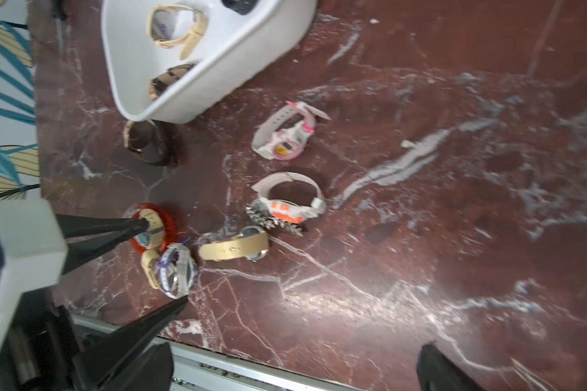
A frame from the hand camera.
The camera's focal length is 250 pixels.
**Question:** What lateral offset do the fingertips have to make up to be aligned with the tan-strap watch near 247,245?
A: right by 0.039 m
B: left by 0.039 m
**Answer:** B

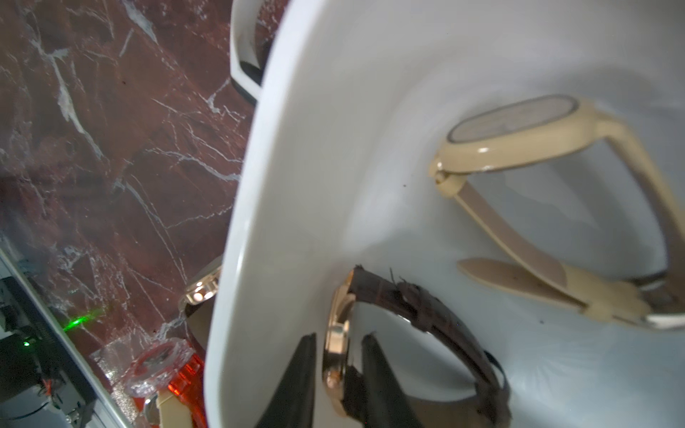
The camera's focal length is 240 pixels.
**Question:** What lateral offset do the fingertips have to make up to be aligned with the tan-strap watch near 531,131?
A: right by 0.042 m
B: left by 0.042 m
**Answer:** A

